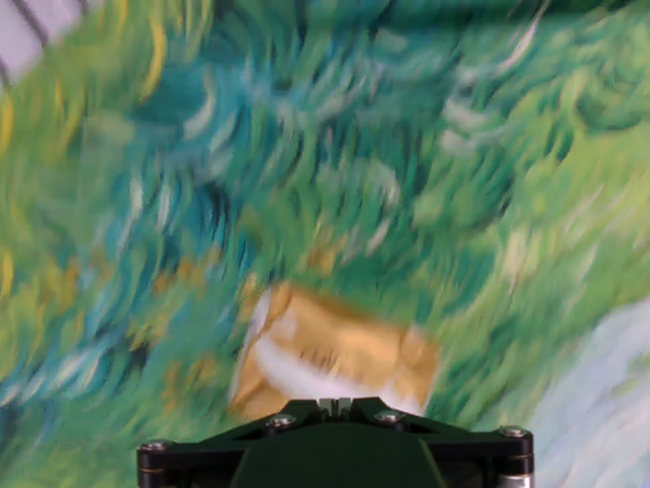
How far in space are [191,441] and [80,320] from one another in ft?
0.406

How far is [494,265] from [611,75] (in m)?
0.172

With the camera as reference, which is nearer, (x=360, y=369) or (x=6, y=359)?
(x=360, y=369)

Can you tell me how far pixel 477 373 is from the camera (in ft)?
1.541

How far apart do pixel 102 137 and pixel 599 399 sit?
0.430 m

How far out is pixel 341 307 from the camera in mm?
428

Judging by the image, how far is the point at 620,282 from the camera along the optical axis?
1.549 ft

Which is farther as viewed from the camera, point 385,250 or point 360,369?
point 385,250

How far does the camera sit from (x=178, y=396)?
467 millimetres

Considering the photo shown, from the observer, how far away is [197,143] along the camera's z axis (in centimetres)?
46.8

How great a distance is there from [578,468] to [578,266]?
0.156m

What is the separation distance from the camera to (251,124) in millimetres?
468

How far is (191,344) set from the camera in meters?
0.468

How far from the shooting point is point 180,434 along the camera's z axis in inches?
18.32

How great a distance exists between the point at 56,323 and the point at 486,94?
14.58 inches

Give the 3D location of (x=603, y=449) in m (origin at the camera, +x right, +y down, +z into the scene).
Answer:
(0.216, 0.159, 0.469)

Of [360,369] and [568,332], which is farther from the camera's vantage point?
[568,332]

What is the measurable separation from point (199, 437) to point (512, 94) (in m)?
0.355

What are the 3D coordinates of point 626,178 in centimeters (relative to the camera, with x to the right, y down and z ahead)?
(23.4, -5.1, 47.3)

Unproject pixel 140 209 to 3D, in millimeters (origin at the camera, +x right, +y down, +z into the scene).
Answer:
(-140, -26, 467)

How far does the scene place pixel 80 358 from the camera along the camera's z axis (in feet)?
1.529
